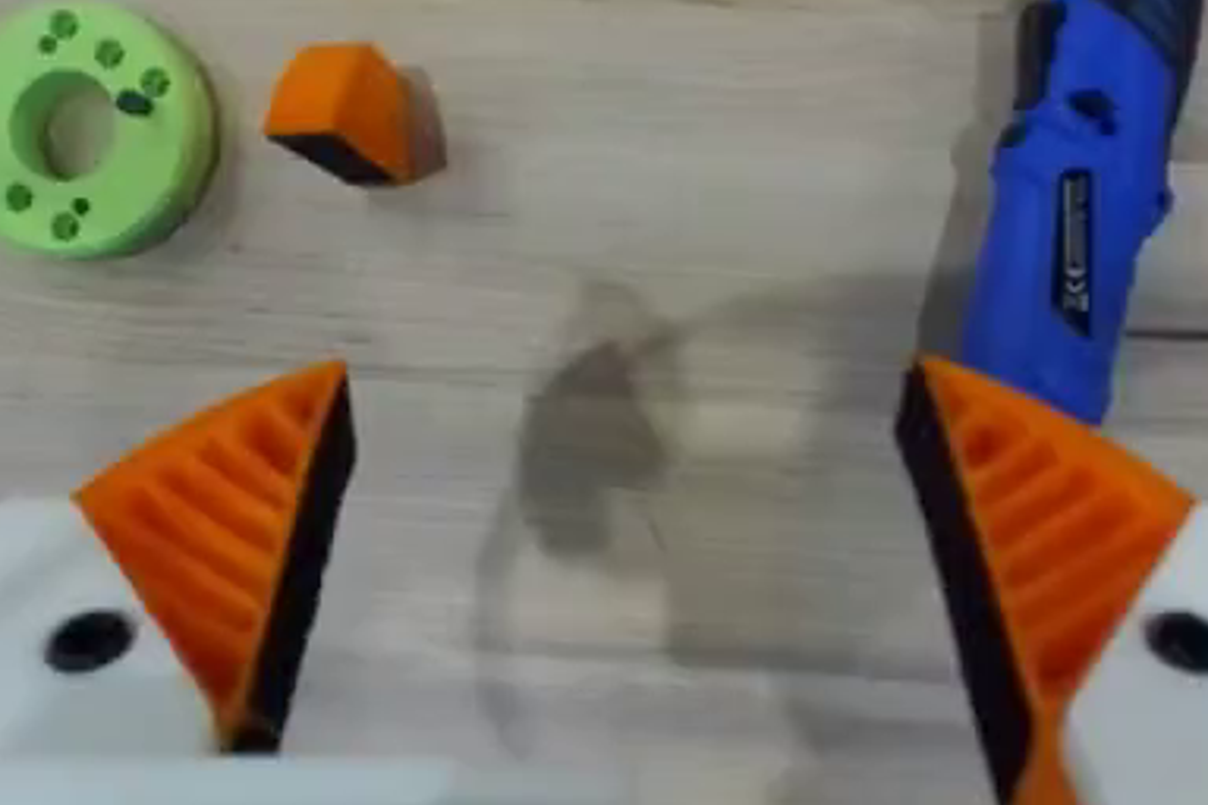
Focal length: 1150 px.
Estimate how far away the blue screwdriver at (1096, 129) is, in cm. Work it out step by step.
Actual size ≈ 4.7 cm
Endpoints: (1014, 113), (1171, 144)
Apparent size = sqrt((1171 - 1014)^2 + (144 - 113)^2) = 160 px
Distance from the camera = focal length * actual size / apparent size = 1150 * 4.7 / 160 = 33.8 cm
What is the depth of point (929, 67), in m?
0.393
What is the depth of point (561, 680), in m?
0.393
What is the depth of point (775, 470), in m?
0.391
